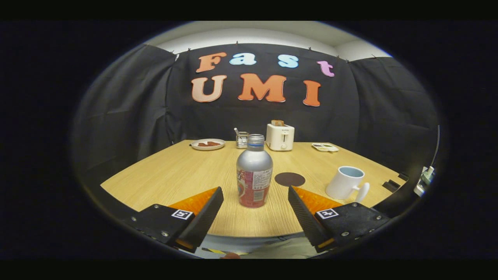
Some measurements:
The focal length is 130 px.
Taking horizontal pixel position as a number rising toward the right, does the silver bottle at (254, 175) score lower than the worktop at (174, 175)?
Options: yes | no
no
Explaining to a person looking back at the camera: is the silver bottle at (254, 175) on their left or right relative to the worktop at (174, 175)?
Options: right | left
left
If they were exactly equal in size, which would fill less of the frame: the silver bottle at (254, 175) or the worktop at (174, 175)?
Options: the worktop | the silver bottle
the worktop
